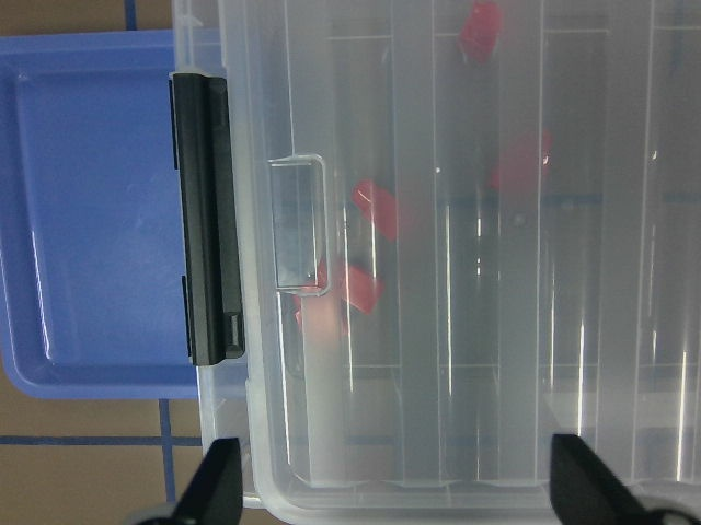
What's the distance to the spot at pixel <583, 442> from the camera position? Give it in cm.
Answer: around 13.6 cm
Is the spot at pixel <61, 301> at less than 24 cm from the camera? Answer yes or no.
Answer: no
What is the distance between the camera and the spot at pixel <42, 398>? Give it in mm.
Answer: around 491 mm
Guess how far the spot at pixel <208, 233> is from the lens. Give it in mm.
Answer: around 304 mm
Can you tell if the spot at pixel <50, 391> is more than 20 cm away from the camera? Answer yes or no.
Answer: yes
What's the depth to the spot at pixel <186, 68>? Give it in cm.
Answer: around 29.4 cm
